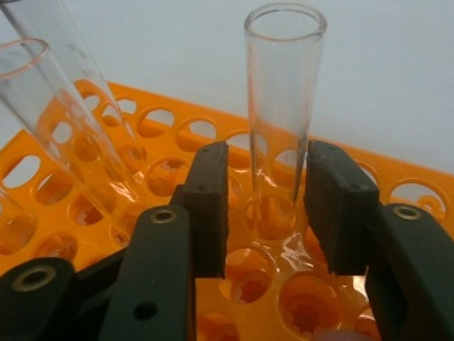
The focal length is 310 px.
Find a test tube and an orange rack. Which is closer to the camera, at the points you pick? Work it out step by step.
Test tube: at (20, 71), depth ~ 6.1 cm
Orange rack: at (277, 300), depth ~ 9.6 cm
Depths: 6.1 < 9.6
Closer to the camera: test tube
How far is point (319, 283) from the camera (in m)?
0.098
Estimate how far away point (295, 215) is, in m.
0.099
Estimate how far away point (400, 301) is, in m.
0.069
